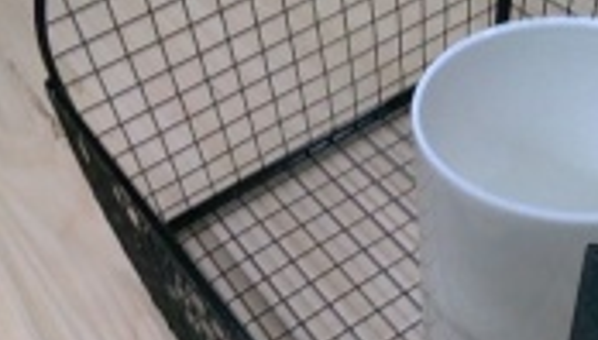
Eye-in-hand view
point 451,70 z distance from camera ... 21.5 centimetres
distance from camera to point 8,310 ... 30.6 centimetres
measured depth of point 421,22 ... 40.6 centimetres
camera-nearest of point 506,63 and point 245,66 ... Point 506,63
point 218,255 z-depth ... 31.4 centimetres
